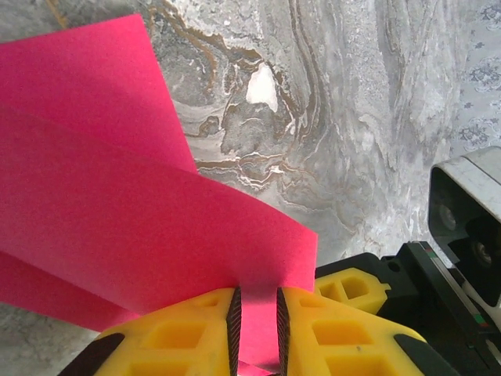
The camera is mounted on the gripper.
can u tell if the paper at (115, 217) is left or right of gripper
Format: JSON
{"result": "left"}
